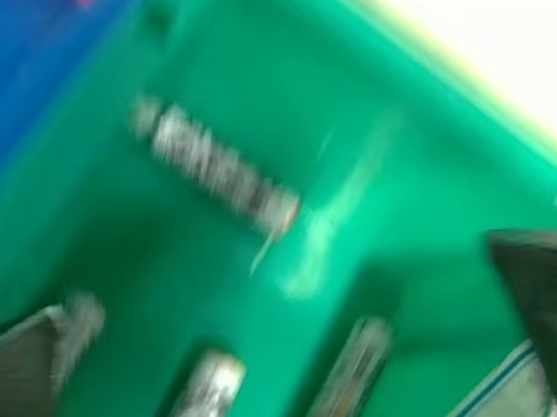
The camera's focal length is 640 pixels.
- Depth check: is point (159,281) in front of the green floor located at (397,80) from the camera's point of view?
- no
